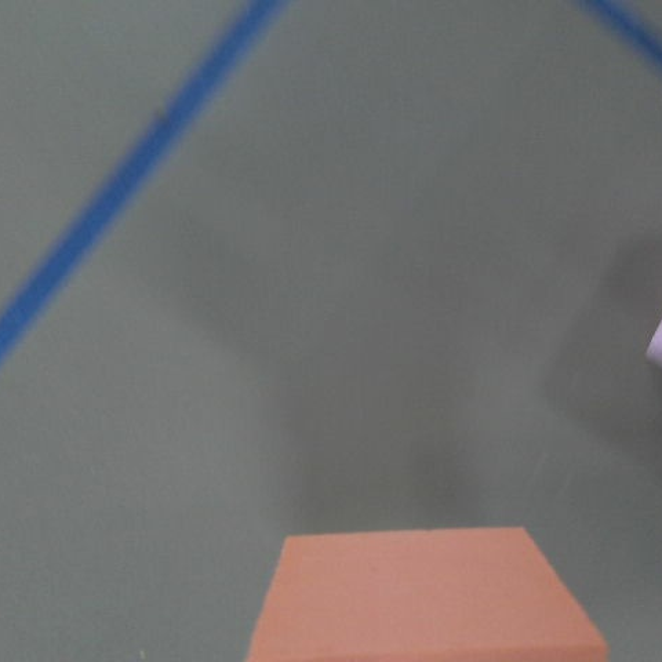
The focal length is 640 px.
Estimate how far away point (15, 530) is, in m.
0.21
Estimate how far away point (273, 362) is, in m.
0.23
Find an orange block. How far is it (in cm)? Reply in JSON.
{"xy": [526, 613], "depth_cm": 12.0}
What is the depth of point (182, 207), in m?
0.23
